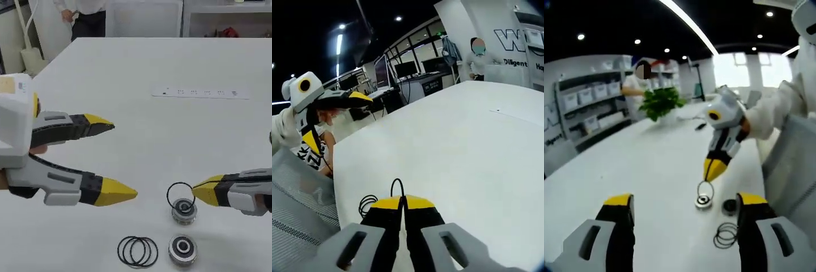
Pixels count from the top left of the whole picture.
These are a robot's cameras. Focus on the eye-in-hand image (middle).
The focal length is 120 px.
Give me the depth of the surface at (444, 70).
222.6 centimeters
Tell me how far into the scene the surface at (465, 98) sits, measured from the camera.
55.2 centimeters
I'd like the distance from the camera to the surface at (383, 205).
8.0 centimeters
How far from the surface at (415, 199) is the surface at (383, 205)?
3.2 centimeters
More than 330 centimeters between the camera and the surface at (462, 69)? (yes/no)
no
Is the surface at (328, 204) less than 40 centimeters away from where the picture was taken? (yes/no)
yes
